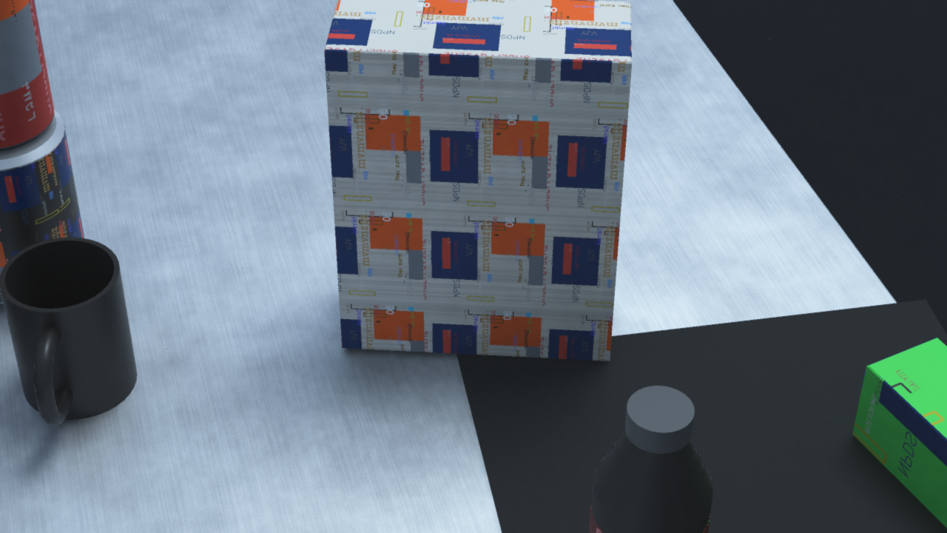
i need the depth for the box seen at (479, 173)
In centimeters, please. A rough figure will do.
93
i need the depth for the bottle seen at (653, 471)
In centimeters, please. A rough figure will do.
76
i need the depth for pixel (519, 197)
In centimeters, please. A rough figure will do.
94
